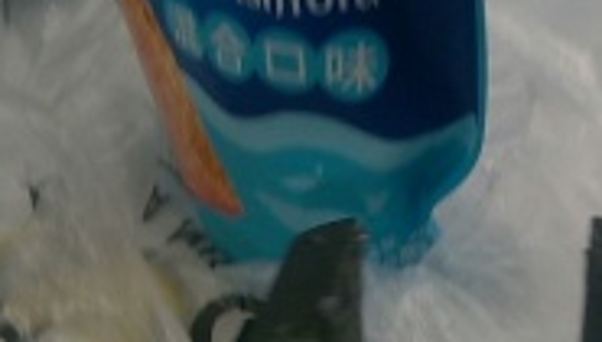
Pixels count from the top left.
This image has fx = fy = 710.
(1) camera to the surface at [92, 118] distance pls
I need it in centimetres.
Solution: Estimated at 32.2 centimetres.
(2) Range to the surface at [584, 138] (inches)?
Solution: Depth: 10.1 inches.
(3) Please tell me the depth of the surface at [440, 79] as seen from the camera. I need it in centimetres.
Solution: Maybe 15.3 centimetres.
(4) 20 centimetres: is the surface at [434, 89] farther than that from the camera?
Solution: No
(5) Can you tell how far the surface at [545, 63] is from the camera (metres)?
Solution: About 0.290 metres from the camera.
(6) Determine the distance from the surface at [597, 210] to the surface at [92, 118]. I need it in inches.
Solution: About 8.4 inches apart.
